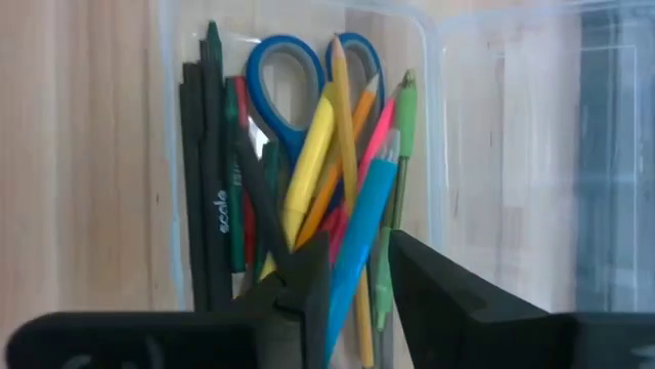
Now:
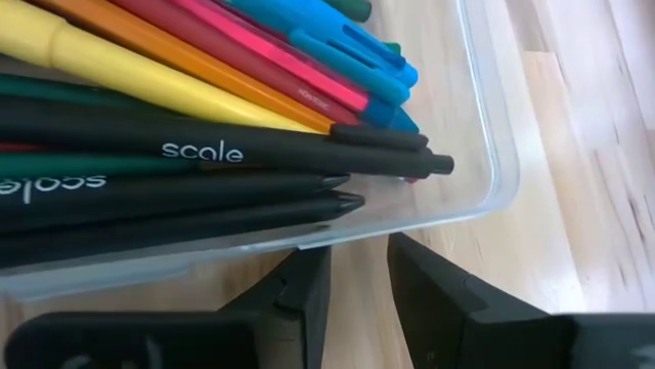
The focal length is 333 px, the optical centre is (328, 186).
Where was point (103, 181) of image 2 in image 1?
out of view
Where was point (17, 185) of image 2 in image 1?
out of view
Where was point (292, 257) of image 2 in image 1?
on the gripper
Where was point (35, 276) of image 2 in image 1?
out of view
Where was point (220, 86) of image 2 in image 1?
out of view
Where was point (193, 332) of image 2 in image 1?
on the gripper
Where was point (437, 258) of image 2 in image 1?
on the gripper
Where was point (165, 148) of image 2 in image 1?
out of view
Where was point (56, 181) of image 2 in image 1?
out of view
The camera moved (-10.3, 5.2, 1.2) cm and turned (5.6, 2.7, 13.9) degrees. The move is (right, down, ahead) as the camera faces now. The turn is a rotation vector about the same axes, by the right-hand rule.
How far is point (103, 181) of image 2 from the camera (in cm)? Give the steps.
Same point in image 1: out of view, so can't triangulate
Depth ≈ 7.6 cm
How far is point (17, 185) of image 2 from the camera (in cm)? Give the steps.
Same point in image 1: out of view, so can't triangulate
Depth ≈ 7.0 cm
